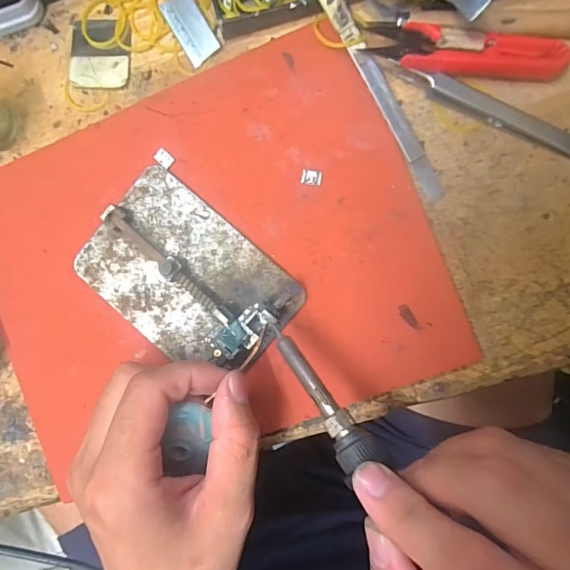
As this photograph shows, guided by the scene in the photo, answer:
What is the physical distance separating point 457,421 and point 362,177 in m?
0.236

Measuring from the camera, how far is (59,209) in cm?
23.9

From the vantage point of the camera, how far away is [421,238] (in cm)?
23.7

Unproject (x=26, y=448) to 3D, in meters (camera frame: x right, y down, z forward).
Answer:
(-0.162, 0.102, 0.243)

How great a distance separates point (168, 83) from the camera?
24.5cm

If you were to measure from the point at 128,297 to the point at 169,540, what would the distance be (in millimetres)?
128

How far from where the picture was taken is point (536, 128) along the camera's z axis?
24.0 cm

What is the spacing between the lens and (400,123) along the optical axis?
0.783 ft

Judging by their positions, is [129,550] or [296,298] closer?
[129,550]

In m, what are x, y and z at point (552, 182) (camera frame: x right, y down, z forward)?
(0.140, -0.053, 0.240)

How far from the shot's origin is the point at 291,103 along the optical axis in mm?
239

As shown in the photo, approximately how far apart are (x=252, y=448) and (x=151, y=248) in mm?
121

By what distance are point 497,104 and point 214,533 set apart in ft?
0.841

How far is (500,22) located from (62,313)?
0.928 feet

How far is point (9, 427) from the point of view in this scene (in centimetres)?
24.4

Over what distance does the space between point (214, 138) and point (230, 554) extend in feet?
0.697

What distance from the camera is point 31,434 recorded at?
0.242m

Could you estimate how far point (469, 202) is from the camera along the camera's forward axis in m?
0.242

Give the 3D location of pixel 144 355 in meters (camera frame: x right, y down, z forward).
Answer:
(-0.082, 0.041, 0.236)

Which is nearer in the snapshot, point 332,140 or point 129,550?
point 129,550
